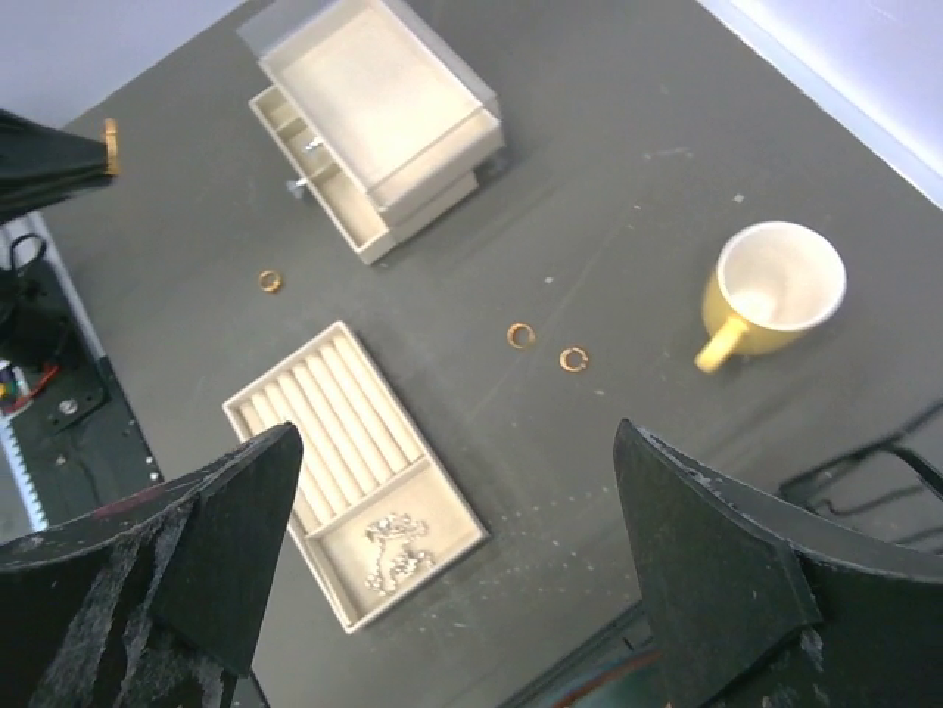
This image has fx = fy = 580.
Operator: If the yellow mug located at [777, 283] were pushed a little toward the right edge of the frame, would it get farther from the centre?
A) yes B) no
Robot: A
Operator: Seen from the camera, to align the gripper with the yellow mug located at [777, 283], should I move the yellow mug located at [777, 283] left or right?
A) right B) left
Robot: B
